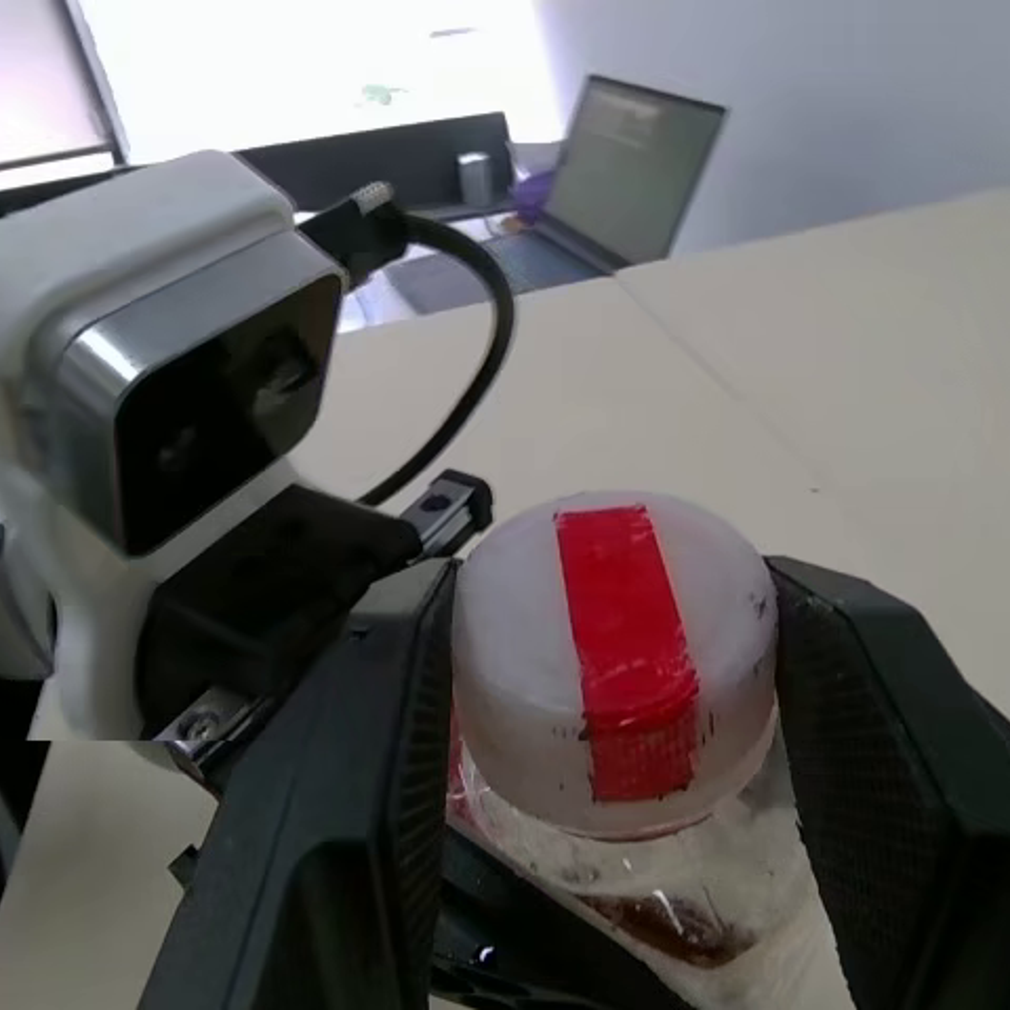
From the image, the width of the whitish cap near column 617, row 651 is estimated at 0.03 m.
